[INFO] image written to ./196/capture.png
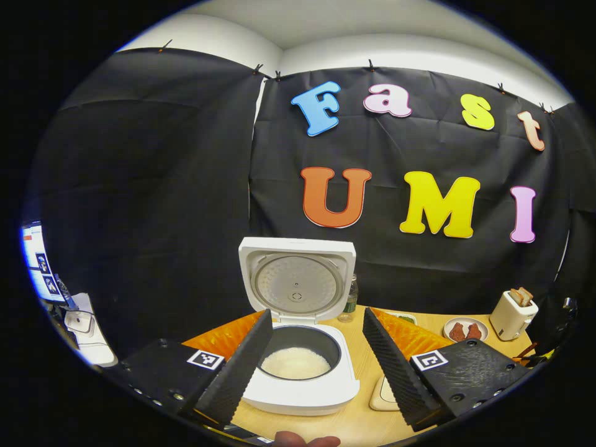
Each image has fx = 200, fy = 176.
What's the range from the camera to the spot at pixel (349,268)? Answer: About 360 millimetres.
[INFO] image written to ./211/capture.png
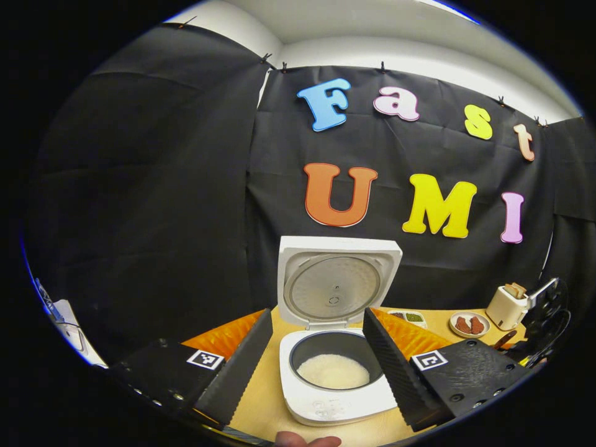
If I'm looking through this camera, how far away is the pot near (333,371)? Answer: Approximately 315 millimetres.
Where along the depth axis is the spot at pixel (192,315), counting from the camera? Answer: I'd estimate 648 millimetres.
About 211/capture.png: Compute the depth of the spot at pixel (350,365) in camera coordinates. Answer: It's roughly 335 millimetres from the lens.
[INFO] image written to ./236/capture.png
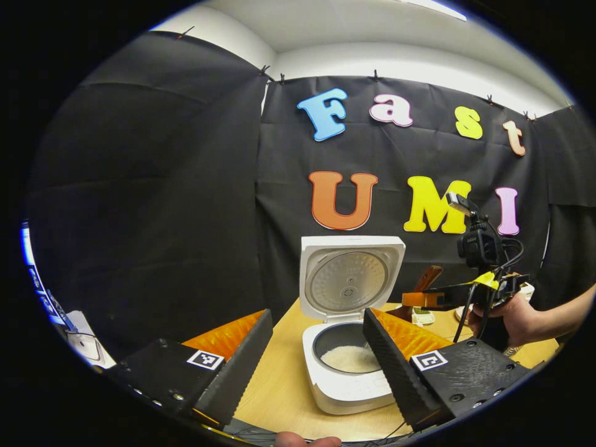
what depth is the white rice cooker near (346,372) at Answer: Depth: 248 millimetres.
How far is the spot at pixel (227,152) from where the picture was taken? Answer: Approximately 756 millimetres.
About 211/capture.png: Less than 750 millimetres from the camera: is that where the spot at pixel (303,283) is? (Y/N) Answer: Y
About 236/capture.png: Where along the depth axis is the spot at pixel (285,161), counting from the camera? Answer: The spot at pixel (285,161) sits about 898 millimetres away.
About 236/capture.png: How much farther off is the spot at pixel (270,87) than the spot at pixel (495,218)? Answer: My estimate is 278 millimetres.
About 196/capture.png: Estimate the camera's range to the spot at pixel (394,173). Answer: Roughly 704 millimetres.
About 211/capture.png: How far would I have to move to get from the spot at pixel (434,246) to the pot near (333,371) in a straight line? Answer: 687 millimetres
